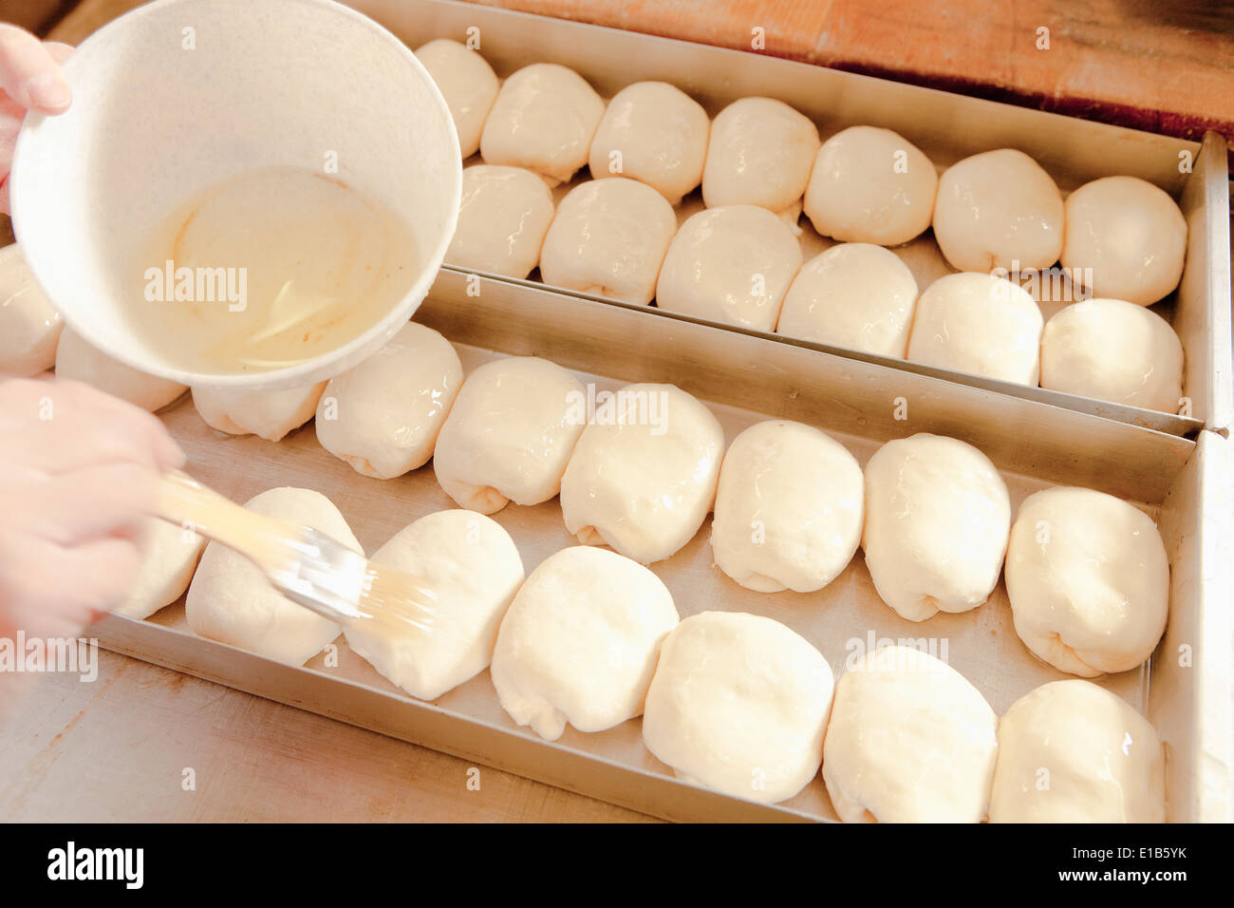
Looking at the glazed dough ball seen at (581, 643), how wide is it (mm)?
77 millimetres

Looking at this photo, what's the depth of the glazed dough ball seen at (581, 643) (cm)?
46.7 centimetres

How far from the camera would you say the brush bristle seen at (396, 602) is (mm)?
462 millimetres

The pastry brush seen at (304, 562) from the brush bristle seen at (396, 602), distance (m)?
0.049 metres

